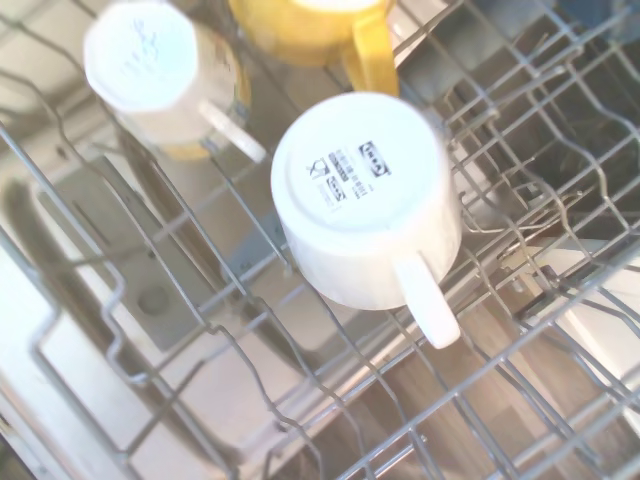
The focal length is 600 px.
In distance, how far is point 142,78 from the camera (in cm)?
30.1

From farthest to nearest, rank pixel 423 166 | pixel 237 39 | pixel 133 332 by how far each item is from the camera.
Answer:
1. pixel 133 332
2. pixel 237 39
3. pixel 423 166

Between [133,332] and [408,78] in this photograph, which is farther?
[133,332]

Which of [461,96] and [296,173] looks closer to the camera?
[296,173]

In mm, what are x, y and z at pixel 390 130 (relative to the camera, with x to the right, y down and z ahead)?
(30, -54, 287)

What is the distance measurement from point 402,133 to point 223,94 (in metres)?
0.11

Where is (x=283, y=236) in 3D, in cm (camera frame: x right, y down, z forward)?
(-3.3, -0.5, 43.1)

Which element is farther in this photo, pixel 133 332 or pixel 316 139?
pixel 133 332

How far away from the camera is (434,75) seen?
1.294 ft

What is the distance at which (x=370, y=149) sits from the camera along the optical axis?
28.6 centimetres

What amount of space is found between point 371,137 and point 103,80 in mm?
136

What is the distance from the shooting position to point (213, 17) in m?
0.38

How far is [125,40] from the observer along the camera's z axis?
0.988 ft

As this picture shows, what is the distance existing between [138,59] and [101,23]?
0.03m

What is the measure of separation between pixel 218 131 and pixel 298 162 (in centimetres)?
7.6

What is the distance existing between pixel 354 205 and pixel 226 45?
0.14 metres

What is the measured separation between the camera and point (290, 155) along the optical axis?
0.29 meters

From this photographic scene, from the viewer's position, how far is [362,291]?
1.019 ft

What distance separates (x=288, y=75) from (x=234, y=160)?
0.237ft

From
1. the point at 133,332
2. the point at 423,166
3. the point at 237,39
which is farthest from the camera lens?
the point at 133,332

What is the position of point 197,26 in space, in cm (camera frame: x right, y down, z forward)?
(-6.7, -11.1, 30.8)

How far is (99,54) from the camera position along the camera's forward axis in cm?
30.0

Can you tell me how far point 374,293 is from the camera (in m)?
0.31
